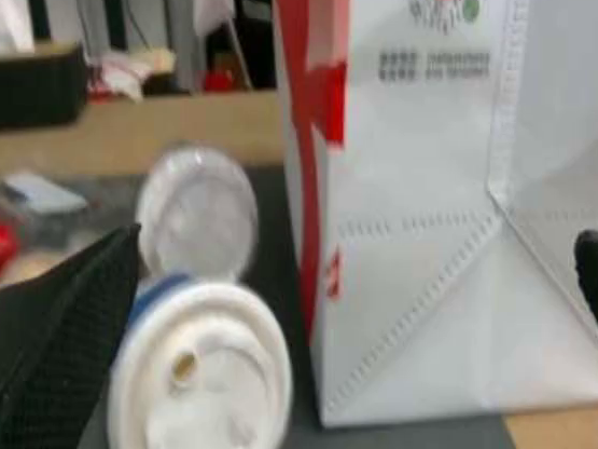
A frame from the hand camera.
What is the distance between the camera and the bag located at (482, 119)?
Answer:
25.8 centimetres
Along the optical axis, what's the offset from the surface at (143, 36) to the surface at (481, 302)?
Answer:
-143.5 centimetres
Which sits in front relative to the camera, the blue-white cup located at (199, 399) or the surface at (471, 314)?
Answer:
the blue-white cup located at (199, 399)
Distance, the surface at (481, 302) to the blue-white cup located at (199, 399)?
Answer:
15.9 centimetres
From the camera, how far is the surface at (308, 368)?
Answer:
34.9 centimetres
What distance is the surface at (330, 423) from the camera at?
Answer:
30.4 centimetres
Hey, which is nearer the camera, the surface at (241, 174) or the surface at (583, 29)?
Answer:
the surface at (583, 29)
